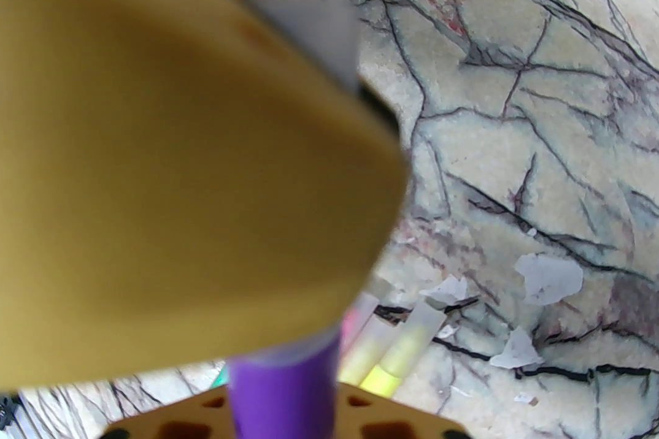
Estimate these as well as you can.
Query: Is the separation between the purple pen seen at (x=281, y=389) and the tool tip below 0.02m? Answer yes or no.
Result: no
